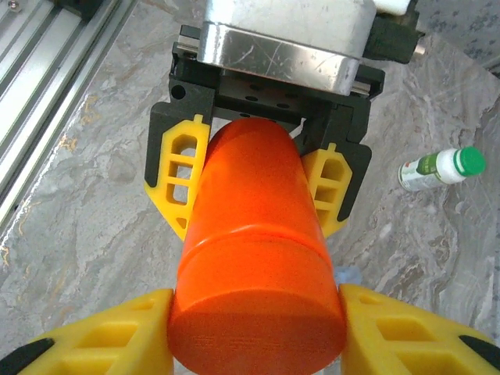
Input: Determine if the end effector, advanced 0.5 m along its pointing direction, would still be short of the green cap located at (473,162). Format: JSON
Output: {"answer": false}
Input: Give the distance from the end effector fingertips to the orange cylindrical bottle located at (255,312). In meters, please. Format: JSON
Output: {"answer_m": 0.022}
Input: Which way to the green cap located at (473,162) from the tool tip, left or right? Format: JSON
Output: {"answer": "right"}
